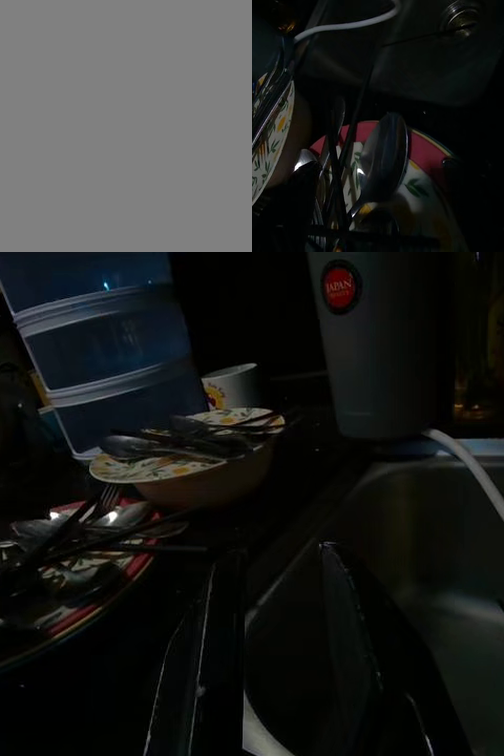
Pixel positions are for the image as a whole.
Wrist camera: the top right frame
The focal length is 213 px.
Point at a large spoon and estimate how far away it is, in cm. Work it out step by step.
Position in the image: (382, 158)
Endpoints: (373, 201), (396, 113)
Span in the image = sqrt((396 - 373)**2 + (201 - 113)**2) = 91 px
Real span ~ 6.1 cm
Distance = focal length * real span / span in the image = 213 * 6.1 / 91 = 14.3 cm
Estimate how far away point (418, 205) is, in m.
0.126
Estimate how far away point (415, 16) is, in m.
0.488
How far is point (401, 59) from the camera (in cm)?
47.3
